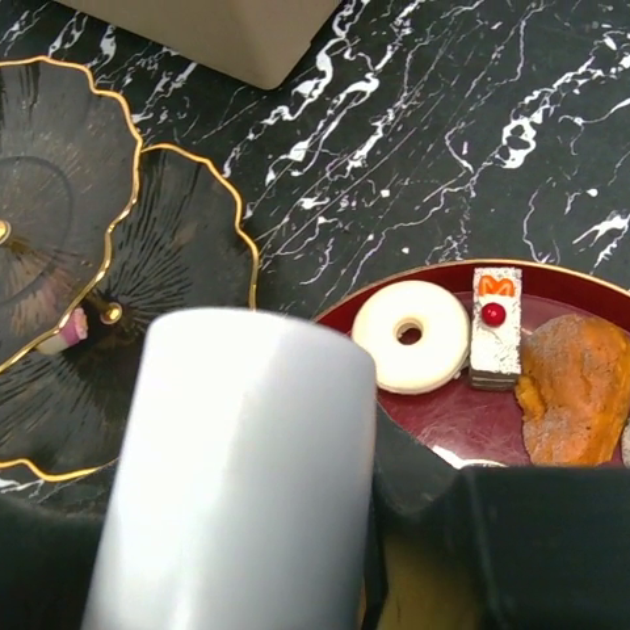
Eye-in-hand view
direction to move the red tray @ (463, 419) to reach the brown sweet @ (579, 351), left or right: right
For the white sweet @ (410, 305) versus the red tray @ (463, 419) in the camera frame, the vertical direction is up.
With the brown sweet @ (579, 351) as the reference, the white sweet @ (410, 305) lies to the left in the picture.
